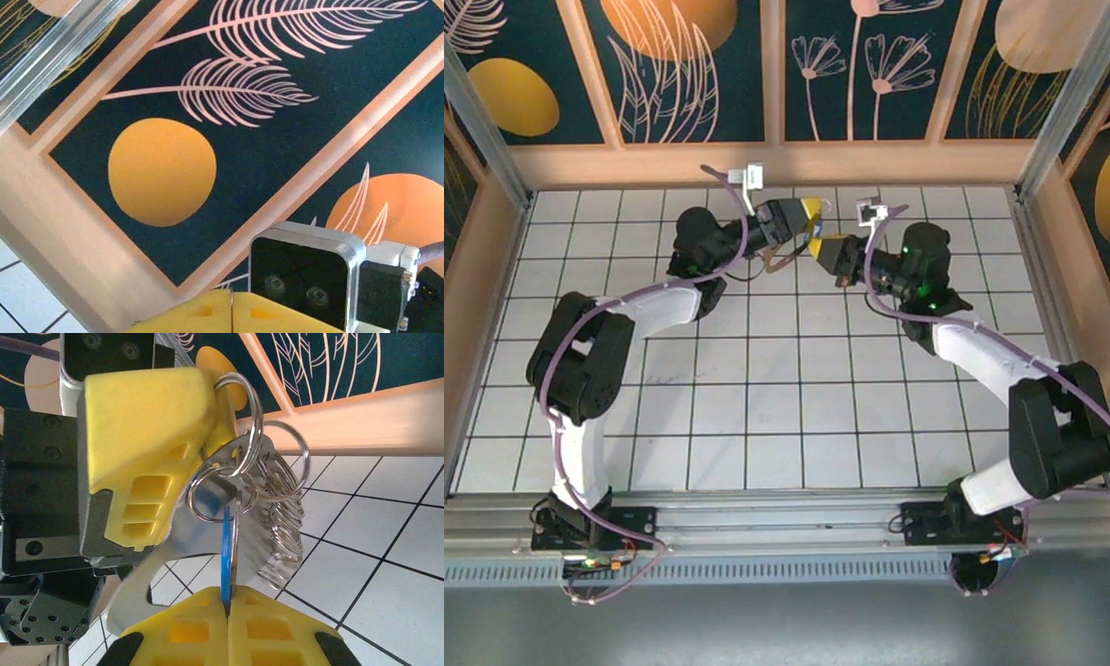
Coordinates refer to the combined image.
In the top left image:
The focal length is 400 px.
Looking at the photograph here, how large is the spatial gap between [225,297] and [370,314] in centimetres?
10.4

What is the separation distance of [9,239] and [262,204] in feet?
1.341

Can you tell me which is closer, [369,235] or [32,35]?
[32,35]

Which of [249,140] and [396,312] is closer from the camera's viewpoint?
[396,312]

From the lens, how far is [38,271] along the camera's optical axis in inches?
24.77

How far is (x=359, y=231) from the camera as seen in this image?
0.642 metres

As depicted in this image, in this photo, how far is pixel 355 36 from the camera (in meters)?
0.626

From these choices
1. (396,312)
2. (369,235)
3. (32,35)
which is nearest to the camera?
(396,312)

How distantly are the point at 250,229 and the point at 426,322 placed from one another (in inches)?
17.69

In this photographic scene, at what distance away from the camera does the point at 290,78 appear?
636 millimetres

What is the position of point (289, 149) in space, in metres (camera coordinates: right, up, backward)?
(0.109, 0.028, -0.642)

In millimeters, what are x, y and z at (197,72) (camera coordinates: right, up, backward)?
(-39, 151, -645)

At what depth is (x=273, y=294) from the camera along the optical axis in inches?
6.76

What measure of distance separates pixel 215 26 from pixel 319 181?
30.0 centimetres

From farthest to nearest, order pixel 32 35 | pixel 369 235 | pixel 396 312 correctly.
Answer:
pixel 369 235 > pixel 32 35 > pixel 396 312

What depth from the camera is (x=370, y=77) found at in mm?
628

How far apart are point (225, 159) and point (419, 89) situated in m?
0.324

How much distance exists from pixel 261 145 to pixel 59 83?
34.7 cm

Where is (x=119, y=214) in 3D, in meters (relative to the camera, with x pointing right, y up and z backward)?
(-0.169, -0.080, -0.661)

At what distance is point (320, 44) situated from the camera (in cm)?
63.0

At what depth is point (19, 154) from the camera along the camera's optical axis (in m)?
0.665

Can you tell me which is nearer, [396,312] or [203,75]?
[396,312]

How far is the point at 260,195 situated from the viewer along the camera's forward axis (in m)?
0.648
